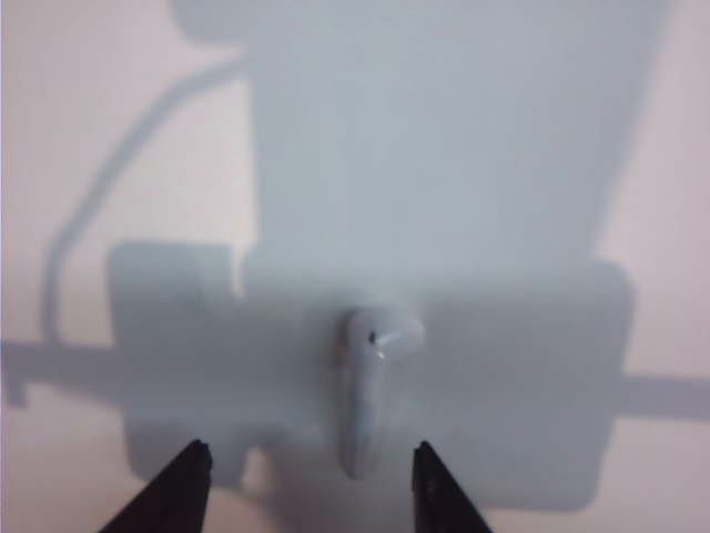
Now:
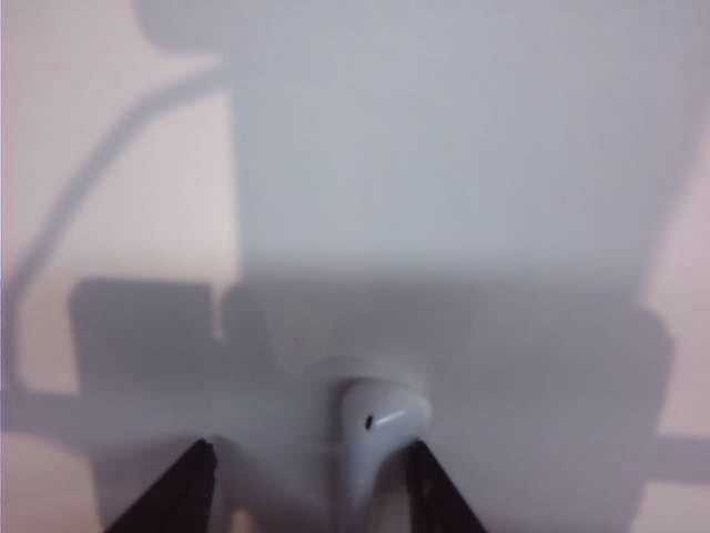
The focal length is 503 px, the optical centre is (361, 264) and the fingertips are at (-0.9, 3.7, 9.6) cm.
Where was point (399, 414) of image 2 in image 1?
[397, 334]
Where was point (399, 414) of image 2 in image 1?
[397, 334]
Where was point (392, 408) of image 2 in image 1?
[391, 327]
